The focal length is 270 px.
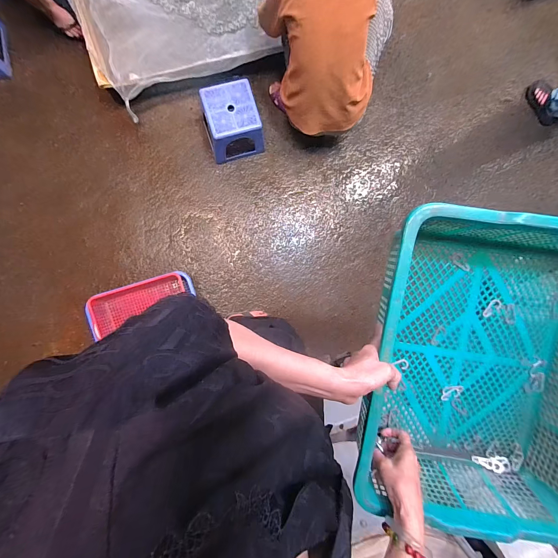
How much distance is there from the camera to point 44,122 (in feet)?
4.253

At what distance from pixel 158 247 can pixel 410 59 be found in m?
1.623

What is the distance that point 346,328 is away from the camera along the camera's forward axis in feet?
4.689

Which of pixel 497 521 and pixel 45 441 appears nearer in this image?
pixel 45 441

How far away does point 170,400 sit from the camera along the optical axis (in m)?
0.119

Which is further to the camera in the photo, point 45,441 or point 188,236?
point 188,236

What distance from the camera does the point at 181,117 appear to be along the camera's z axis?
1.324m

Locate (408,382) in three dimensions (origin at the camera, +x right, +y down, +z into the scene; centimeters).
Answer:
(24.6, 19.6, 51.8)

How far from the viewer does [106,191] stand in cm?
129.5

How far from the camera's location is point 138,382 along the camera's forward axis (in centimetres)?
12.8

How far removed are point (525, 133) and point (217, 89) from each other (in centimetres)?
164.8

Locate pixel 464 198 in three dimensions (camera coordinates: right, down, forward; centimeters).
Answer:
(101.4, -44.1, 149.7)

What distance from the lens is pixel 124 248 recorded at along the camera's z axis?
130.1 cm

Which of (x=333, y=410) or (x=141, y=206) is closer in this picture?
(x=333, y=410)

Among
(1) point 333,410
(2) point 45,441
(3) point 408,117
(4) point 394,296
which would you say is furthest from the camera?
(3) point 408,117

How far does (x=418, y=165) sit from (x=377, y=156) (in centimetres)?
22.5

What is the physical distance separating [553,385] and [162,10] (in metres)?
1.825

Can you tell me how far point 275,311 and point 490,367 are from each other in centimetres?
98.3

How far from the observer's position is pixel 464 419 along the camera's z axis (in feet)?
1.723

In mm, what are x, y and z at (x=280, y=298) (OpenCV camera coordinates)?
(7, 99, 1404)

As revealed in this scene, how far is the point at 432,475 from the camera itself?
1.646ft

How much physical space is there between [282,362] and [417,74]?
1.793m

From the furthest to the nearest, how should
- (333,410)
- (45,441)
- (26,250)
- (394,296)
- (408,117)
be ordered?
(408,117)
(26,250)
(333,410)
(394,296)
(45,441)
